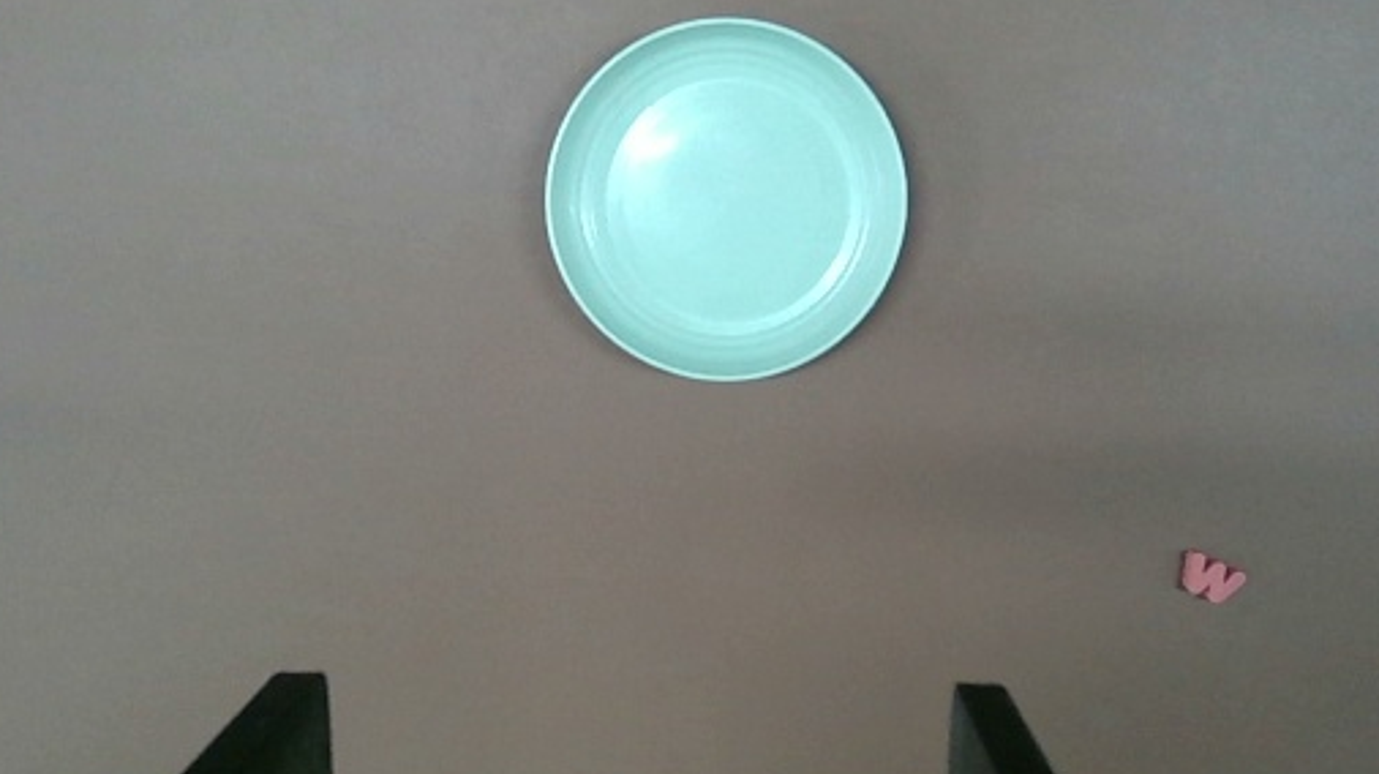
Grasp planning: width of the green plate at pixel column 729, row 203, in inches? Looks like 8 in.
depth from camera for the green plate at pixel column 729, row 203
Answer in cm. It's roughly 61 cm from the lens.
